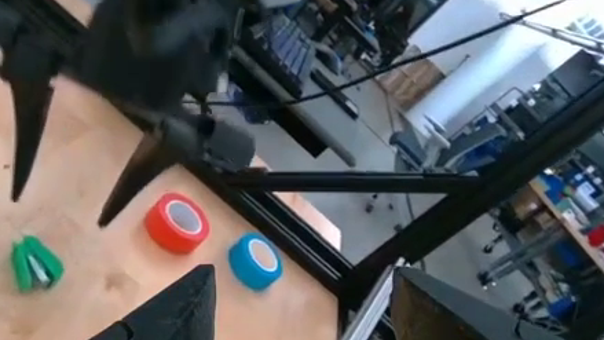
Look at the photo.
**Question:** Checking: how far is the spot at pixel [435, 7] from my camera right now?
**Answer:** 4.893 metres

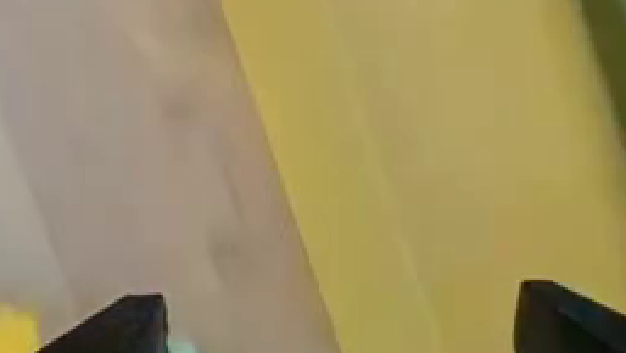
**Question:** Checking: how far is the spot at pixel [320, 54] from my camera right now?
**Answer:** 0.224 metres

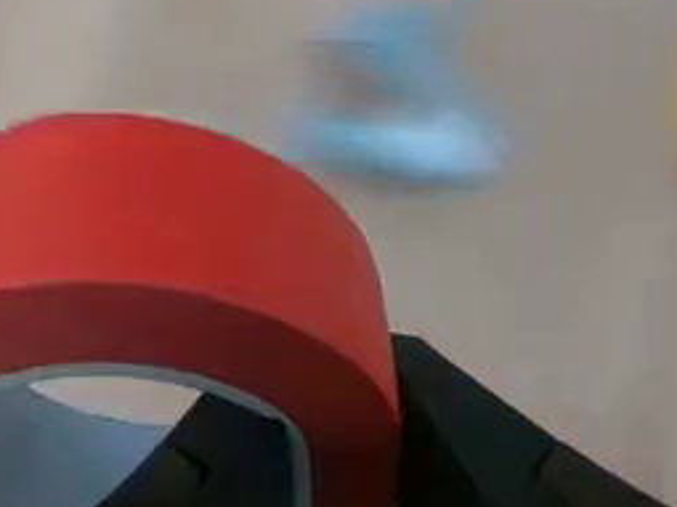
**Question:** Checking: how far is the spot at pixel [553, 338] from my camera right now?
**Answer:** 0.250 metres

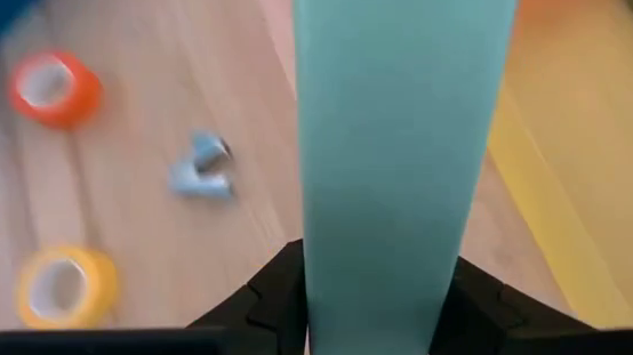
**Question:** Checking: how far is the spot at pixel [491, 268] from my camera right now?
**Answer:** 0.267 metres

